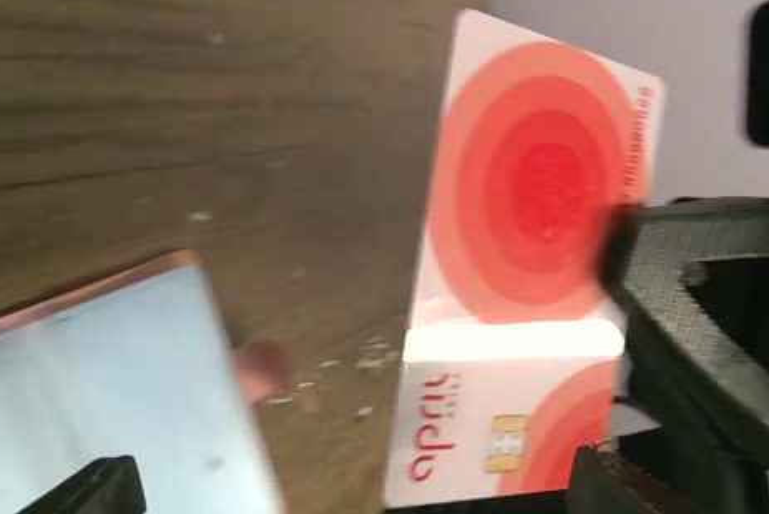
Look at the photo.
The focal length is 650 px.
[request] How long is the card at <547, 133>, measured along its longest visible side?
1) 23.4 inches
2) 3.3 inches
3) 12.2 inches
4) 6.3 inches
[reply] 2)
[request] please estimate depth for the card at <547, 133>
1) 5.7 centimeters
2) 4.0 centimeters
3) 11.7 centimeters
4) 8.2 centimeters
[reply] 3)
